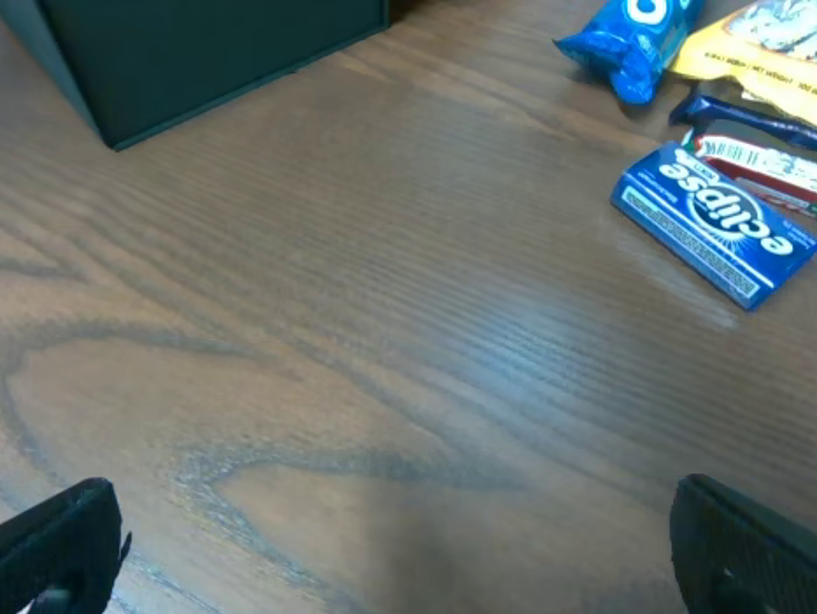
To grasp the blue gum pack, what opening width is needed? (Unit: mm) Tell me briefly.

Best guess: 38 mm.

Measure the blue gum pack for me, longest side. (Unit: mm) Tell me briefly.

It's about 76 mm long.

